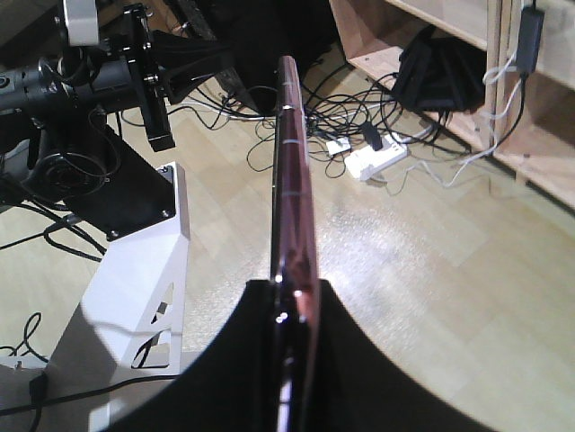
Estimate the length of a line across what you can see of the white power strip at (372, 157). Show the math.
Real size: about 17.3 cm
Edges: (349, 172), (398, 143)
Size in pixels = sqrt((398 - 349)^2 + (172 - 143)^2) = 57 px
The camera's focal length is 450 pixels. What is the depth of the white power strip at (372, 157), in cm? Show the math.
Depth = focal length * real size / size in pixels = 450 * 17.3 / 57 = 136.6 cm
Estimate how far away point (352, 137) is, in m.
1.489
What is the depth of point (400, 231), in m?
1.282
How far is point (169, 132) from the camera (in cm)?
40.9
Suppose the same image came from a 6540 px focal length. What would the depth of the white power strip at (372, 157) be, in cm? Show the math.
Depth = focal length * real size / size in pixels = 6540 * 17.3 / 57 = 1984.9 cm
